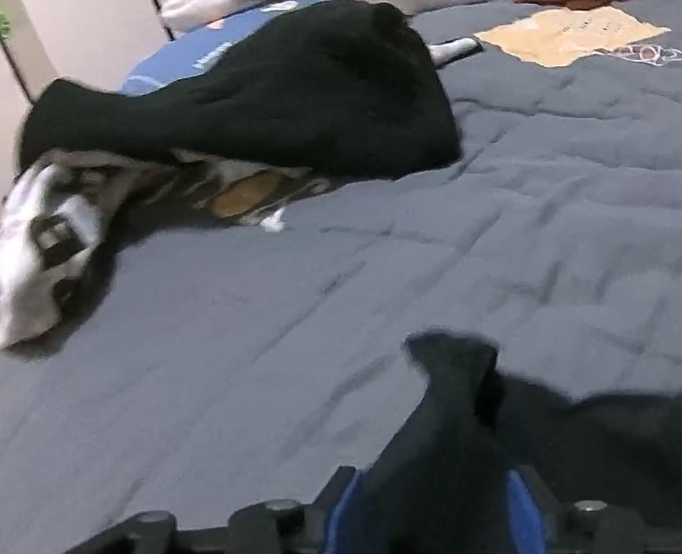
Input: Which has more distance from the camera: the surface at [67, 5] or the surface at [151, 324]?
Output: The surface at [67, 5]
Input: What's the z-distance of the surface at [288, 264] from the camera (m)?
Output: 0.388 metres
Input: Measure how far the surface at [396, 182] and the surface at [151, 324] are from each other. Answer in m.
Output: 0.202 metres
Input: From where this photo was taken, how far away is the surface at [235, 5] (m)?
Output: 0.893 metres
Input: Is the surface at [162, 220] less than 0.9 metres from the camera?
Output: Yep
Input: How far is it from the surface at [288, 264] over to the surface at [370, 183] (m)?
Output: 0.092 metres
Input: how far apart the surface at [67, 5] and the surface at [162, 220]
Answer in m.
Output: 1.463 metres
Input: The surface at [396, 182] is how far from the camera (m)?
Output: 0.422 metres
